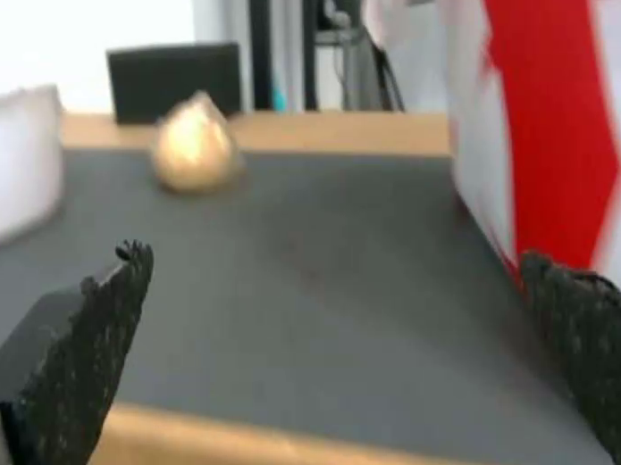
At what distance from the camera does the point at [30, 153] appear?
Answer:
35.7 cm
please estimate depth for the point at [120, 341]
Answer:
10.1 cm
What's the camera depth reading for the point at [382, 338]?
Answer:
25.7 cm
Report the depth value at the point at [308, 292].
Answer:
29.9 cm
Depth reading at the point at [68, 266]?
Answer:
33.3 cm
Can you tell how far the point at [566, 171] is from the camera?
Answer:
18.1 cm
